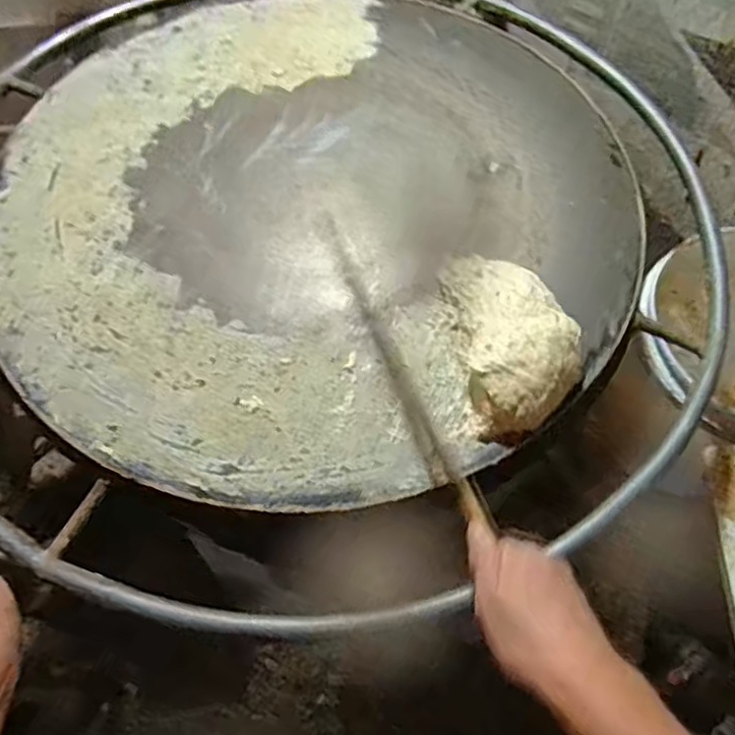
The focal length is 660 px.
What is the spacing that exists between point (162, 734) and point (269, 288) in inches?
39.04

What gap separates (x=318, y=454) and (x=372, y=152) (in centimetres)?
33.0

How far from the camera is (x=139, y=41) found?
78.5 cm

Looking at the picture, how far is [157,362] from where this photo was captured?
1.912 feet

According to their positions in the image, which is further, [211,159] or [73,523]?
[211,159]

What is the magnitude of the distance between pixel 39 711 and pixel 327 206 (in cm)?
98.7

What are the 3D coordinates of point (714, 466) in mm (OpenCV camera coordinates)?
(372, 106, 687)

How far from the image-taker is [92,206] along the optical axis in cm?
66.5

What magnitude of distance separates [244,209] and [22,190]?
21.9cm

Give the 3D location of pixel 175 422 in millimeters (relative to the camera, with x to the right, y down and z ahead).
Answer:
(-157, 45, 560)

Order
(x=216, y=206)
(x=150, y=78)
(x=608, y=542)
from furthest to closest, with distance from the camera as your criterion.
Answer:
(x=608, y=542)
(x=150, y=78)
(x=216, y=206)

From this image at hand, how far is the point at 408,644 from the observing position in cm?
122.6

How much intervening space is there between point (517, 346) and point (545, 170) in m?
0.252

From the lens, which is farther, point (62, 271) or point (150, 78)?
point (150, 78)

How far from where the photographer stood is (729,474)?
0.683 meters

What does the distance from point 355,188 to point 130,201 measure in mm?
219

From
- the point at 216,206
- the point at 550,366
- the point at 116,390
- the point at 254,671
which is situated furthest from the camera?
the point at 254,671

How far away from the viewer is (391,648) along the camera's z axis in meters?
1.226

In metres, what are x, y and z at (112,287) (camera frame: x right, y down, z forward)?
(-0.231, -0.073, 0.623)

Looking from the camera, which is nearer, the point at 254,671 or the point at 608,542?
the point at 608,542

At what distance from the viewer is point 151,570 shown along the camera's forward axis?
126.3 cm

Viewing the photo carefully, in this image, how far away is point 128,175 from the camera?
2.252 feet

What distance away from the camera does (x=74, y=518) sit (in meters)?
0.541
